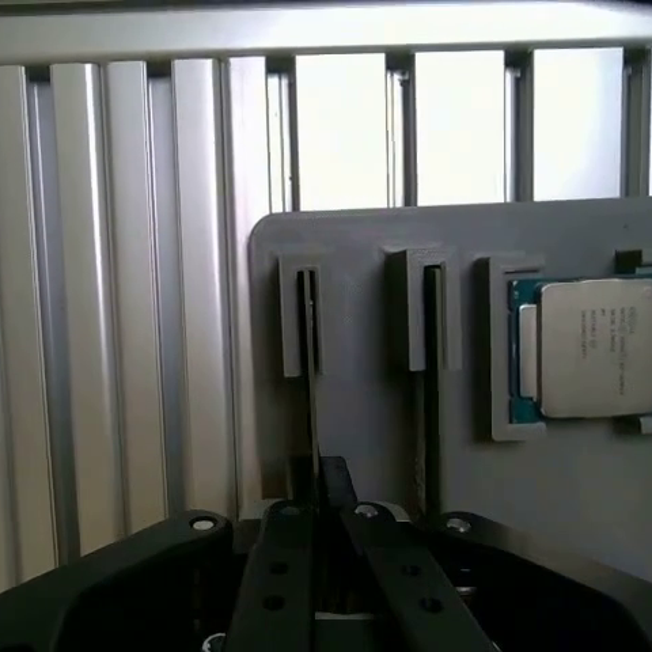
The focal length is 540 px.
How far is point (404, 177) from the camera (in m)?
0.18
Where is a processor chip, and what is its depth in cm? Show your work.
Location: (599, 326)
Endpoints: (600, 280), (600, 416)
Apparent span = 416 - 280 = 136 px
Physical span ≈ 4.1 cm
Depth = focal length × physical span / apparent span = 540 × 4.1 / 136 = 16.3 cm
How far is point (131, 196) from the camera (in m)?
0.18
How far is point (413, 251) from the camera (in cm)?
15.3
